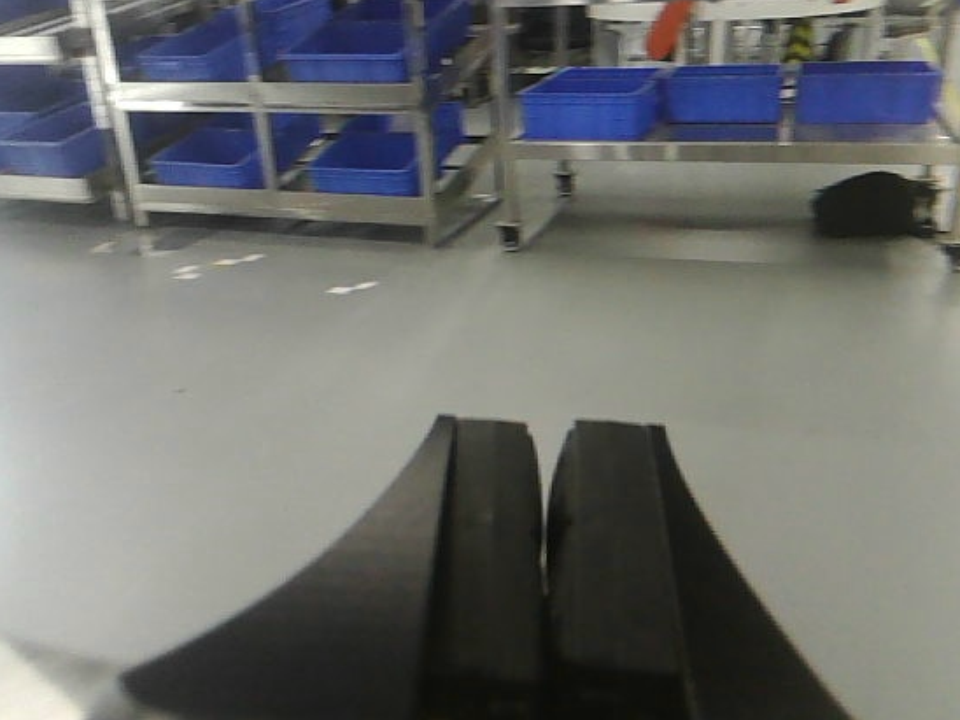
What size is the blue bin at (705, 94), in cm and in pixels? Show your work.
Physical span ≈ 38.3 cm
Edge pixels: (664, 94), (778, 94)
Apparent span = 778 - 664 = 114 px
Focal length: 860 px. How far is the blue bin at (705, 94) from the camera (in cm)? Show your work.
Depth = focal length × physical span / apparent span = 860 × 38.3 / 114 = 288.9 cm
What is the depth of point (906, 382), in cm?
199.6
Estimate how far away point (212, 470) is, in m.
1.821
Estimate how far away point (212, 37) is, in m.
3.398
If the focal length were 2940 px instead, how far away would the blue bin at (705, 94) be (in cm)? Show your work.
Depth = focal length × physical span / apparent span = 2940 × 38.3 / 114 = 987.7 cm
